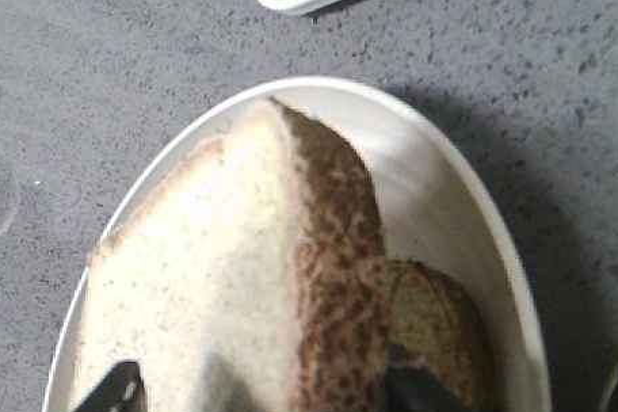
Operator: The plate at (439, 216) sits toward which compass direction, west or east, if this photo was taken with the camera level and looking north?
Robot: east
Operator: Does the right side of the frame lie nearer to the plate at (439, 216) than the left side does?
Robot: yes
